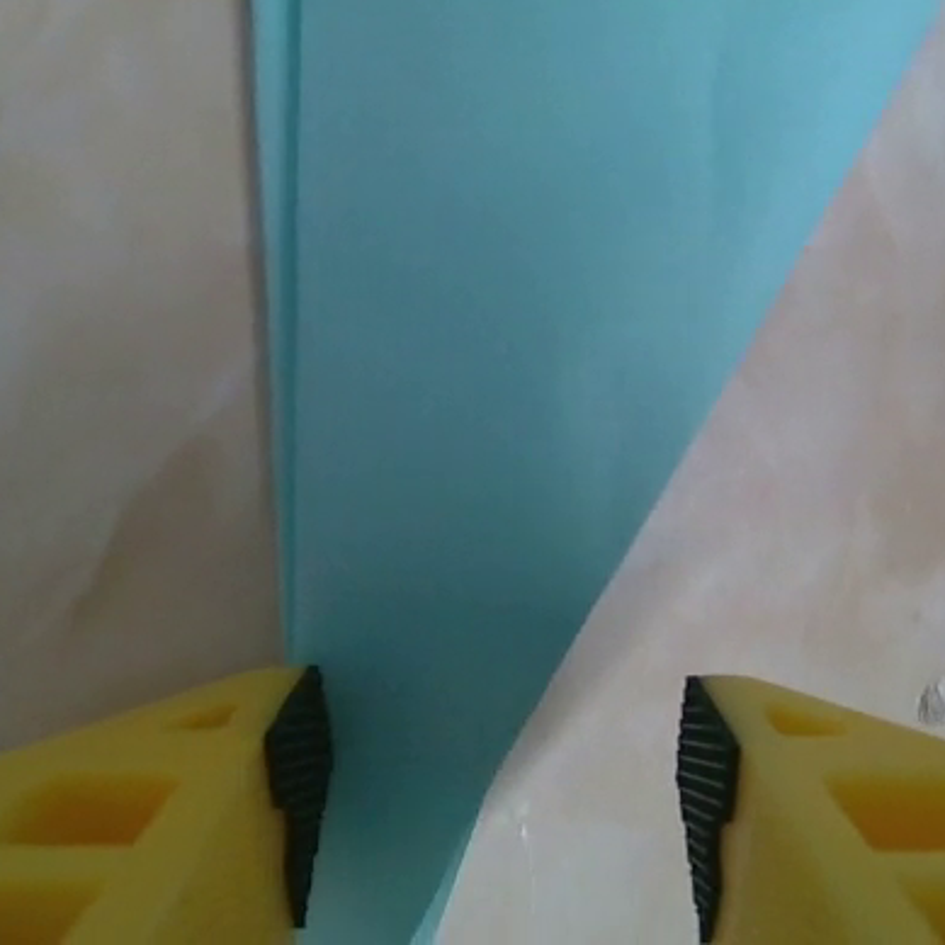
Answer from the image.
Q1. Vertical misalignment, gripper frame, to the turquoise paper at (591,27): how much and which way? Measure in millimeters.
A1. 60 millimetres up

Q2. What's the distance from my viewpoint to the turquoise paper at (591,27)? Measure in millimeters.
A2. Roughly 103 millimetres

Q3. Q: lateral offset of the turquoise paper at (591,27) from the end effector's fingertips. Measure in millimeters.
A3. 9 millimetres right

